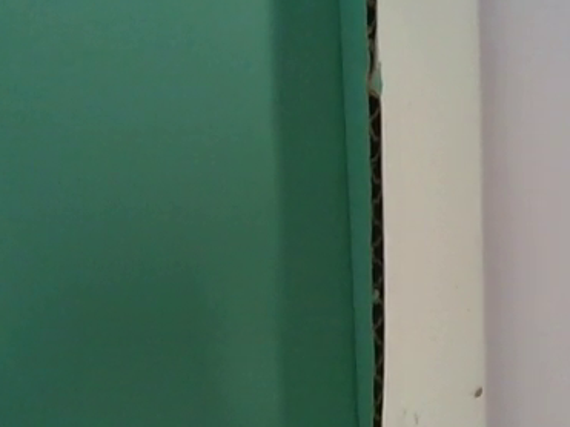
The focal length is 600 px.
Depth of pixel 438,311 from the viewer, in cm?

38.8

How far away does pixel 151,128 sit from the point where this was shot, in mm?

117

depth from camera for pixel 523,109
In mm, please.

425

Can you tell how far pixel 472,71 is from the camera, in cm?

43.3

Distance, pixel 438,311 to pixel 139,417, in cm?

30.1

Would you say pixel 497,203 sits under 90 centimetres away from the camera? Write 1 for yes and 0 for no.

1

